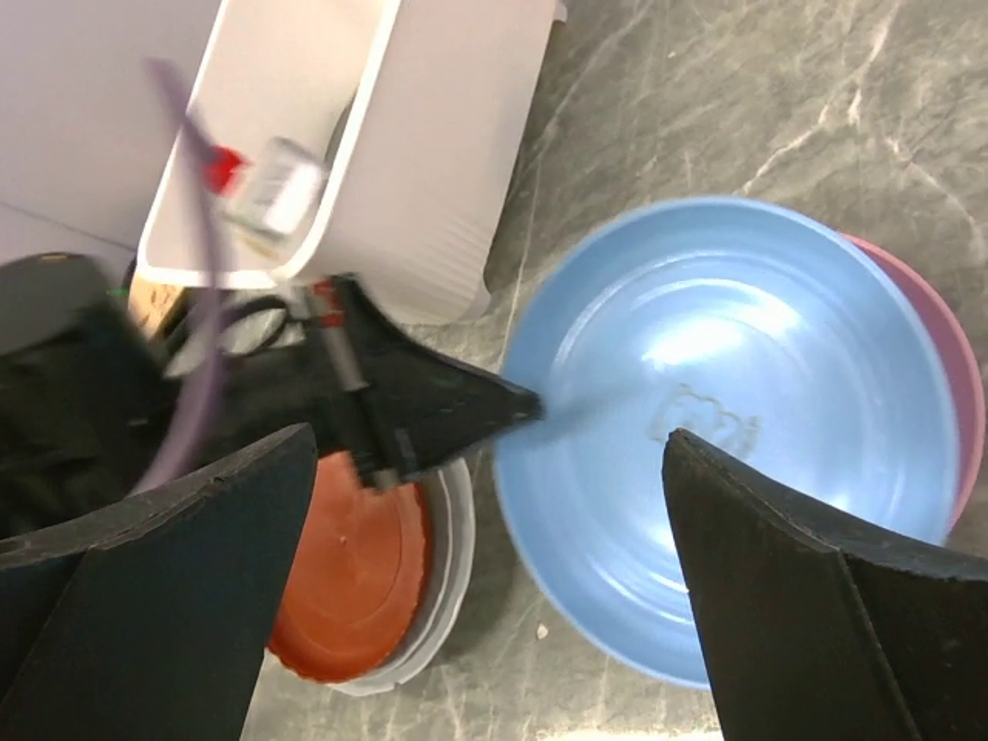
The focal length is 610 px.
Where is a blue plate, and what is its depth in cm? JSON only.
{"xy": [721, 317], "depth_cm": 25.5}
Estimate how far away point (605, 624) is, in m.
0.263
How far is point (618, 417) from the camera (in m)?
0.289
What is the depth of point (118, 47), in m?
0.684
